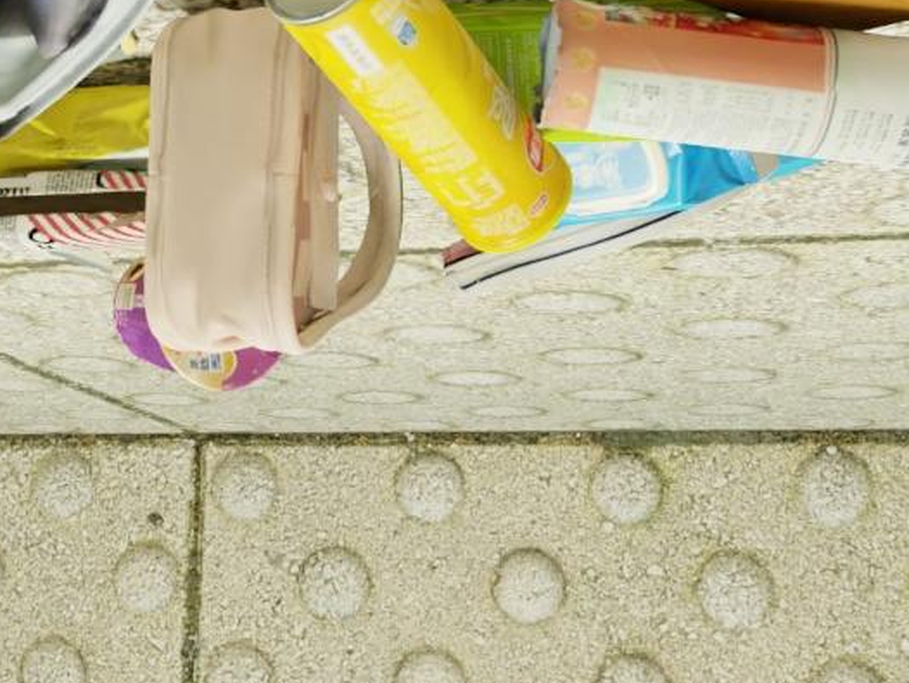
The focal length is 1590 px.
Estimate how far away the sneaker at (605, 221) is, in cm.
107.1
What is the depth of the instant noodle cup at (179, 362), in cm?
112.2
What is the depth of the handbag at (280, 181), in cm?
94.1
